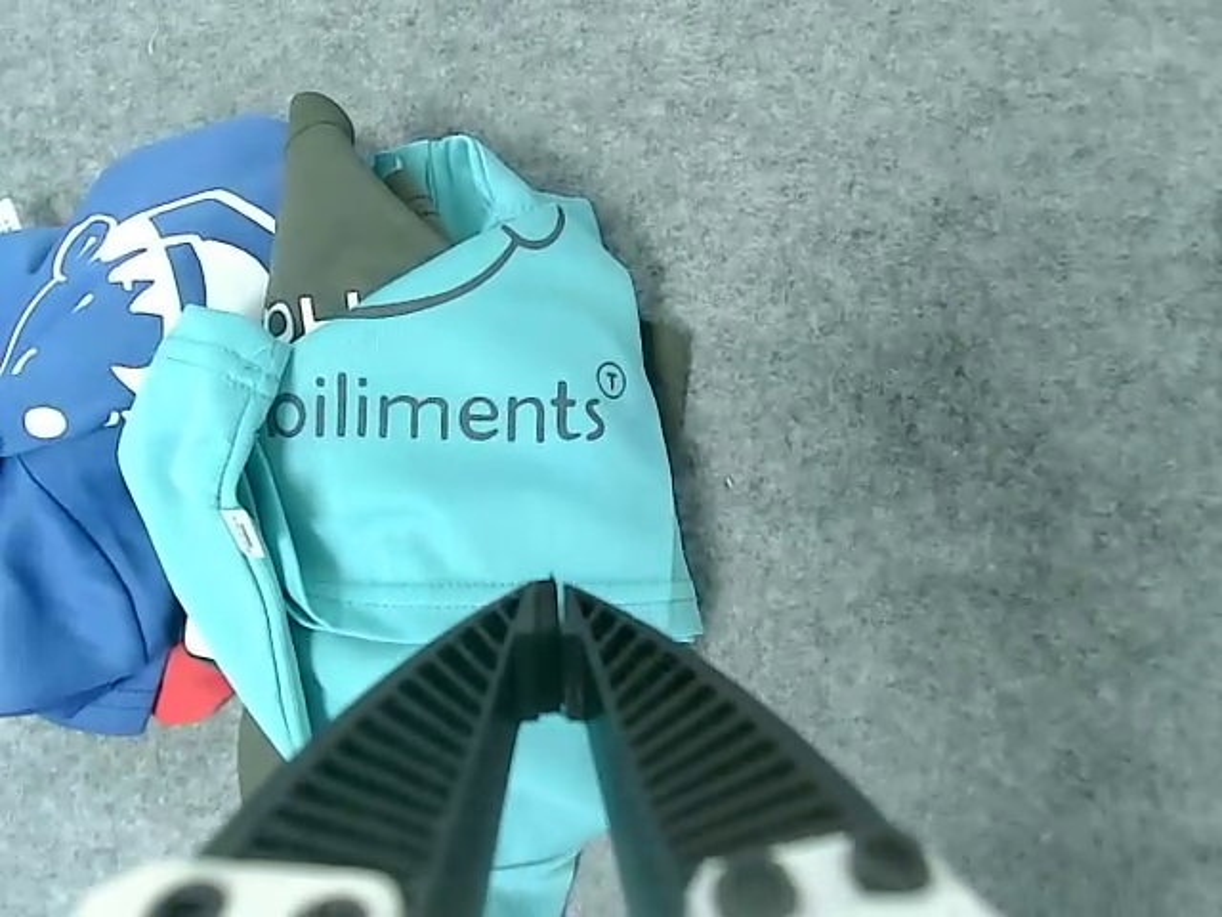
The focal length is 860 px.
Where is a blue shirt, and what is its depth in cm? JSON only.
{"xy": [77, 480], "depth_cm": 26.5}
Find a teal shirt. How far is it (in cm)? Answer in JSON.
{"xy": [480, 461], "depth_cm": 25.3}
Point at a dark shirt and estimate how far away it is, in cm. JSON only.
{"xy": [335, 201], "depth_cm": 25.2}
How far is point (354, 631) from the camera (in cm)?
24.3
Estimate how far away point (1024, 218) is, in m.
0.302
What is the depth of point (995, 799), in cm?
27.7
